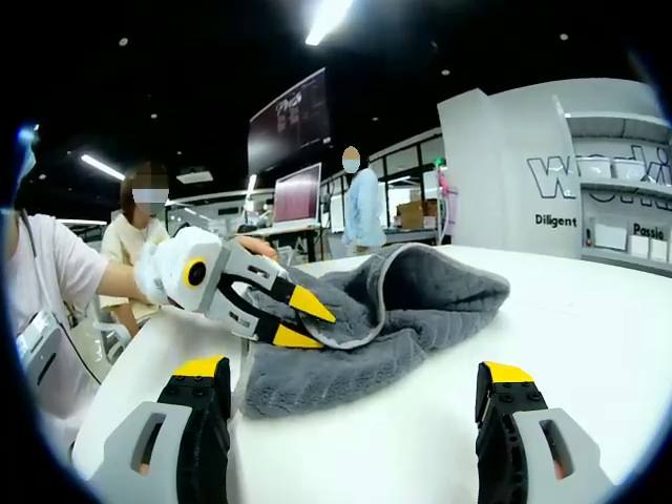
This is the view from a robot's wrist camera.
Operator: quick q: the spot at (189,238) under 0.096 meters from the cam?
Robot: No
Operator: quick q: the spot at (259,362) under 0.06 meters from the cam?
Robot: No
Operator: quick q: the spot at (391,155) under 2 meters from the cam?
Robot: No
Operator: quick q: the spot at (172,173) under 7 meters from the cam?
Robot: Yes
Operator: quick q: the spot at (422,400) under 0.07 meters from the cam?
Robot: No
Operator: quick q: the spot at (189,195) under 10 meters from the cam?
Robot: Yes
